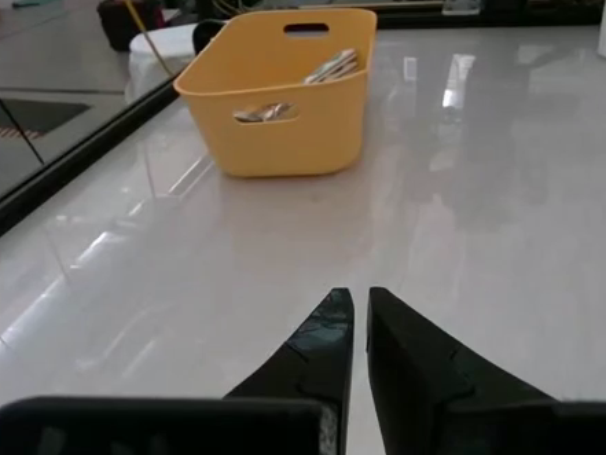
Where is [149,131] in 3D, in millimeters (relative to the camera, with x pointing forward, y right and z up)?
(464, -159, 99)

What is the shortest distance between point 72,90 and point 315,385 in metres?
3.194

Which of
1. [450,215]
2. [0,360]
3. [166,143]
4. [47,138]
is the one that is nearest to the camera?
[0,360]

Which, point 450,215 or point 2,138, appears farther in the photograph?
point 2,138

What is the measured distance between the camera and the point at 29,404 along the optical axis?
36 millimetres

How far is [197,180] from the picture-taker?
1.225 feet

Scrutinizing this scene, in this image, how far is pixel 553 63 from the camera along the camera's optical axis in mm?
464

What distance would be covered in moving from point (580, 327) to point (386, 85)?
329 mm

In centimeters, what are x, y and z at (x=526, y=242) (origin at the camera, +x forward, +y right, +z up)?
(26.6, 13.6, -0.9)

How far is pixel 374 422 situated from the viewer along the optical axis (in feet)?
0.634

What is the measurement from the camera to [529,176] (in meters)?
0.316

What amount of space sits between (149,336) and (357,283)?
122 millimetres

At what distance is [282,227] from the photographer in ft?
1.016

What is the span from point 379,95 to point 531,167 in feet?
0.601

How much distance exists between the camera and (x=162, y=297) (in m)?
0.272

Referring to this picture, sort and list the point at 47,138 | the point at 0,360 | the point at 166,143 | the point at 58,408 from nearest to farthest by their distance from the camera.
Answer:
the point at 58,408
the point at 0,360
the point at 166,143
the point at 47,138

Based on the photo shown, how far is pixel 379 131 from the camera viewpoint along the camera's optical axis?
397mm

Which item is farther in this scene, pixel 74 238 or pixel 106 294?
pixel 74 238

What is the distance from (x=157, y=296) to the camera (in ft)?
0.896

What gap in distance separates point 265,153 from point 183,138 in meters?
0.136

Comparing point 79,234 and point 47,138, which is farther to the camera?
point 47,138

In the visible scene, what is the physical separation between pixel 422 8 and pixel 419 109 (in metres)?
0.308

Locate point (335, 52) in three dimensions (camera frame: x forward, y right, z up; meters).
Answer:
(0.432, 0.032, 0.168)
